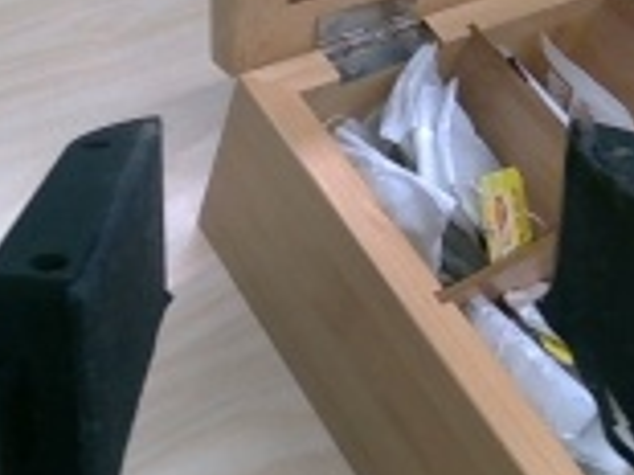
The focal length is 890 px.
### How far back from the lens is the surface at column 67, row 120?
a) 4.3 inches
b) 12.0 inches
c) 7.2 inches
b

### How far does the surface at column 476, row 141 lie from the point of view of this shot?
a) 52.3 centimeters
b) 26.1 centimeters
b

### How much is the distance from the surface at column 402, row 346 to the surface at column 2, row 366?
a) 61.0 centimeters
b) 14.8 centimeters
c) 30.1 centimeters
b

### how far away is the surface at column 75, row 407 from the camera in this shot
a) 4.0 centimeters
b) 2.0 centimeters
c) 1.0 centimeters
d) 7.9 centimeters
d

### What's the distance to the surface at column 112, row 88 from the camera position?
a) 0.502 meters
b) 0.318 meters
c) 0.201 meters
b

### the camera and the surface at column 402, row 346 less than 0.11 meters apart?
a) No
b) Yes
a

